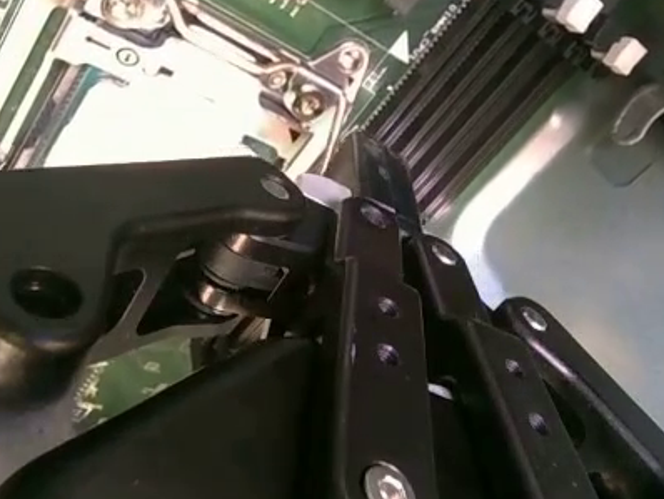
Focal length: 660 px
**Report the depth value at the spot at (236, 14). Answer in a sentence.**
The spot at (236, 14) appears at a camera distance of 5.4 in.

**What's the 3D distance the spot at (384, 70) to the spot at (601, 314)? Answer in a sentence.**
The real-world distance between the spot at (384, 70) and the spot at (601, 314) is approximately 3.1 in.

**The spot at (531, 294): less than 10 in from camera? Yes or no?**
yes

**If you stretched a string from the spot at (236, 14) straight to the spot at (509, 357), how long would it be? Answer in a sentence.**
The distance separating the spot at (236, 14) and the spot at (509, 357) is roughly 3.6 in.

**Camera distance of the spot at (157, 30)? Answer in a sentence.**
The picture puts the spot at (157, 30) at a depth of 5.1 in.

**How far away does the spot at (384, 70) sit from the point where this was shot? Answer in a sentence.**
The spot at (384, 70) lies at roughly 6.2 in from the camera.

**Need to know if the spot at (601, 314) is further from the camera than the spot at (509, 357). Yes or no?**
yes

